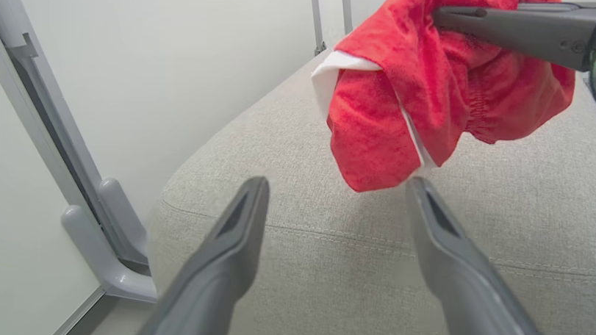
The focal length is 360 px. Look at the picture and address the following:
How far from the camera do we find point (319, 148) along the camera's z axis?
1.352 feet

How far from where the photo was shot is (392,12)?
0.18 m

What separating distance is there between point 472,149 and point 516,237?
11.0cm

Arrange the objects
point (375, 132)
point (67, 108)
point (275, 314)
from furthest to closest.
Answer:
point (67, 108), point (275, 314), point (375, 132)

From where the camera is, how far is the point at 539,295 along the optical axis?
0.816 feet

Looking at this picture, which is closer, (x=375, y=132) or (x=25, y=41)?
(x=375, y=132)

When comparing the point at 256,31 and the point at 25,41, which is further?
the point at 256,31

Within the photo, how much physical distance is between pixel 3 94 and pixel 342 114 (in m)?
0.56

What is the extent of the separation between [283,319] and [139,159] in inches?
20.48

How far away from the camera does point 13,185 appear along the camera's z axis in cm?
55.5

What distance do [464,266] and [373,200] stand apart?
269mm

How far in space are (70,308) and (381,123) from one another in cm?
68.7

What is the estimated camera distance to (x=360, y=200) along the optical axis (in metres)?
0.34

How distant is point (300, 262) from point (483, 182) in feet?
0.61

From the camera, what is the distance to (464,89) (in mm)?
188

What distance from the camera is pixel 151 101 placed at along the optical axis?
2.514 ft

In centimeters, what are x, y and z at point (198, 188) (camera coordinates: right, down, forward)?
(-11.1, 2.3, 42.5)

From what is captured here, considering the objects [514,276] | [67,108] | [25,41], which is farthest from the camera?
[67,108]

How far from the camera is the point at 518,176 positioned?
1.006 ft

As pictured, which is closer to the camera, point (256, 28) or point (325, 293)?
point (325, 293)

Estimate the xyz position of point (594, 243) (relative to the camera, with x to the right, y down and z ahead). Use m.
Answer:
(0.229, 0.060, 0.247)

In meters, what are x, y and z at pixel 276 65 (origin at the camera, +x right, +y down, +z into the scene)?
(-0.067, -0.343, 1.213)

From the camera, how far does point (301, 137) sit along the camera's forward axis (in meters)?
0.44
